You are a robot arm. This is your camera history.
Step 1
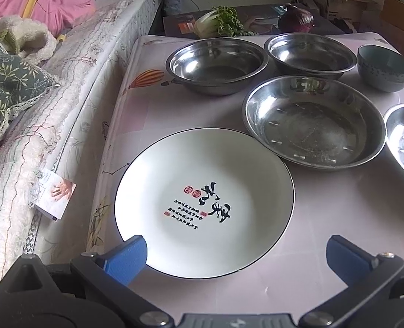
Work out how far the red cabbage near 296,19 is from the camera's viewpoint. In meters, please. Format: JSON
{"result_m": 0.630}
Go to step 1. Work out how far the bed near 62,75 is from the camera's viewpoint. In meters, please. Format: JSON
{"result_m": 0.451}
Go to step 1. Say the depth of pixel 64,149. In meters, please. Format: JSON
{"result_m": 0.426}
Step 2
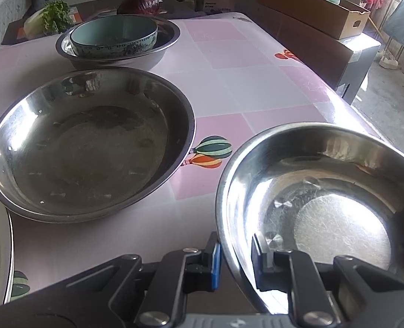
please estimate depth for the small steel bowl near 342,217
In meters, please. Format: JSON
{"result_m": 0.184}
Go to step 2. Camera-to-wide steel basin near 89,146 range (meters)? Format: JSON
{"result_m": 0.245}
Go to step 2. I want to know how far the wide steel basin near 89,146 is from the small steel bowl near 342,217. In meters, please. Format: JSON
{"result_m": 0.225}
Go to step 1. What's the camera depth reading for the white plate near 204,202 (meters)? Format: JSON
{"result_m": 0.293}
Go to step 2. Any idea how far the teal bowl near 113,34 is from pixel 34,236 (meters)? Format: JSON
{"result_m": 0.286}
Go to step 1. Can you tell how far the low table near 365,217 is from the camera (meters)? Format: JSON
{"result_m": 0.264}
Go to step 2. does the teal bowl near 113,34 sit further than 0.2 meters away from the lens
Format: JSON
{"result": true}
